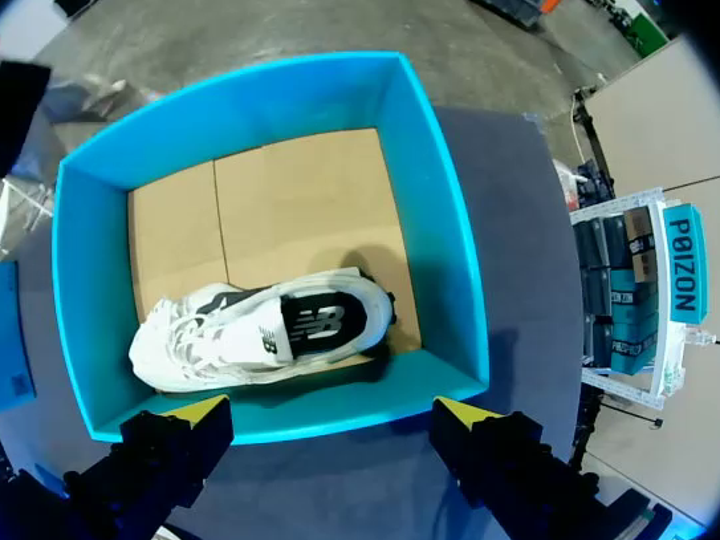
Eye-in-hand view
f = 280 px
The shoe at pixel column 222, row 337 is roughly 80mm across.
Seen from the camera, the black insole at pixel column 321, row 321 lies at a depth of 272mm.
